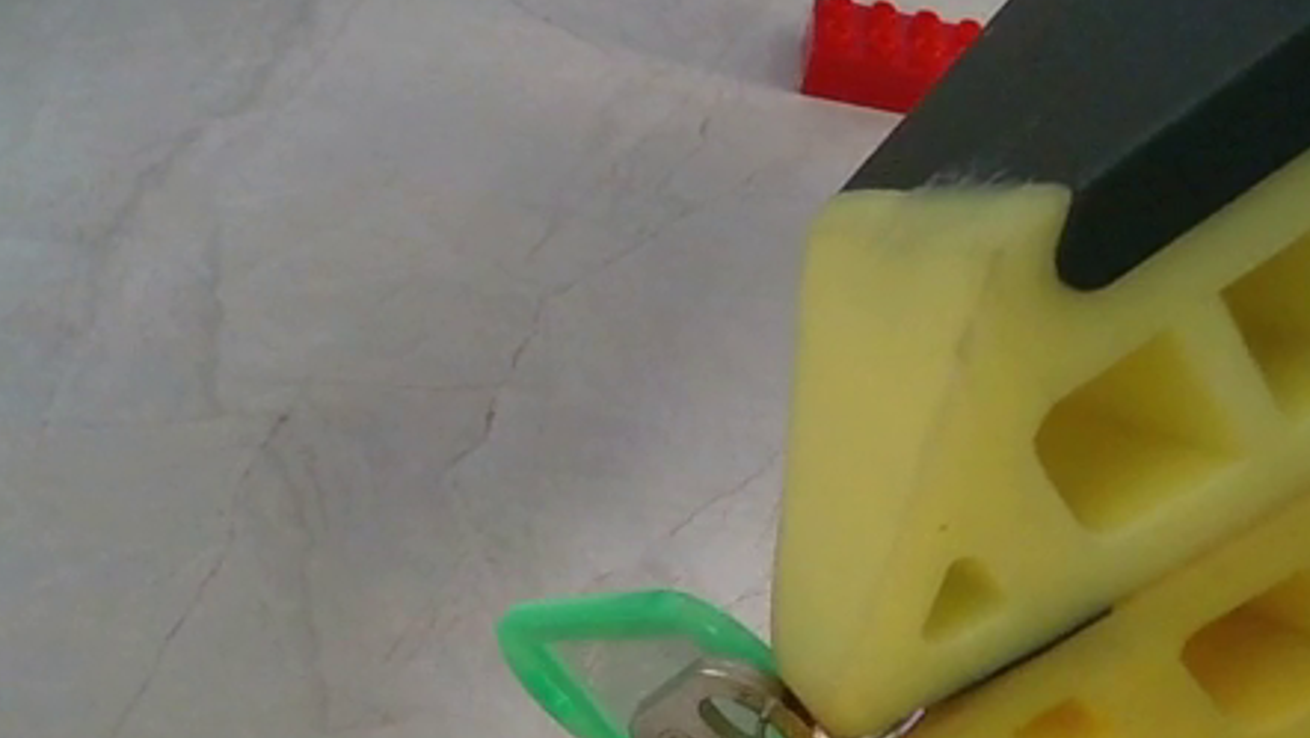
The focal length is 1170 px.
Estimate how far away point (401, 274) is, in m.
0.338
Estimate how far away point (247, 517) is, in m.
0.290
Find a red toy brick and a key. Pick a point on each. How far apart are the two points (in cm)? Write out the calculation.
Red toy brick: pixel (875, 54), depth ≈ 40.0 cm
Key: pixel (671, 733), depth ≈ 9.6 cm
Difference in the image plane ≈ 18.3 cm
Depth difference = 40.0 - 9.6 = 30.4 cm
Straight-line distance = sqrt(difference in the image plane^2 + depth difference^2) = sqrt(18.3^2 + 30.4^2) = 35.5 cm
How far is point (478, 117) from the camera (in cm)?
37.6
